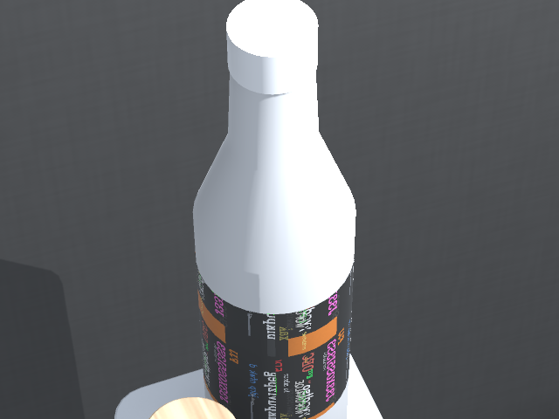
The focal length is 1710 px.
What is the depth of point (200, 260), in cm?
63.0
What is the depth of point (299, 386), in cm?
66.2
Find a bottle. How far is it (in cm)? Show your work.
Pixel: (274, 231)
Opposite edges: (193, 209), (355, 209)
Apparent size = 355 − 193 = 162 px
Physical size ≈ 5.9 cm
Distance = focal length × physical size / apparent size = 1710 × 5.9 / 162 = 62.3 cm
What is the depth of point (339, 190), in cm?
61.2
